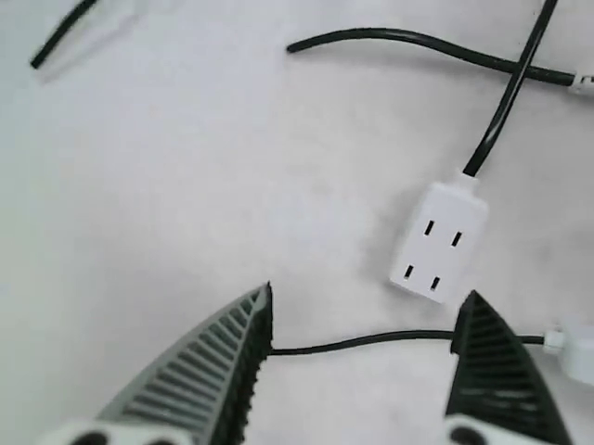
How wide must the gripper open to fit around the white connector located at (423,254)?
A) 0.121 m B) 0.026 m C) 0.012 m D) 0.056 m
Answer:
B)
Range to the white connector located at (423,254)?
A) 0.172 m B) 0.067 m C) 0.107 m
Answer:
A)
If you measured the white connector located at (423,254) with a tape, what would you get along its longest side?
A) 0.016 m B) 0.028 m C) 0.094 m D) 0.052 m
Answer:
D)
